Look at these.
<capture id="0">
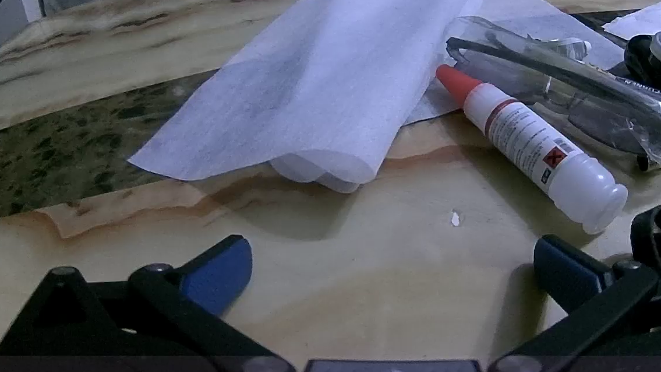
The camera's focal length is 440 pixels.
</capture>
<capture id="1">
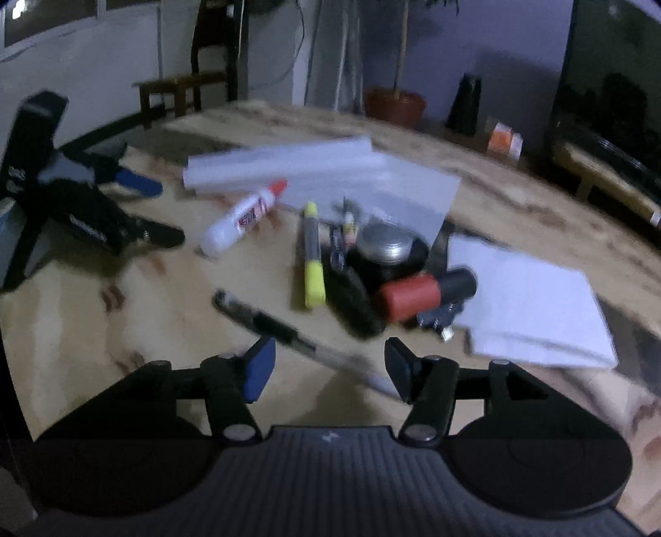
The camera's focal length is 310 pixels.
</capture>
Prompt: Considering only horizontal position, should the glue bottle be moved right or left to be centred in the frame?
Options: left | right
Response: right

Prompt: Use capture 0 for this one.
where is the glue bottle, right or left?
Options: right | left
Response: right

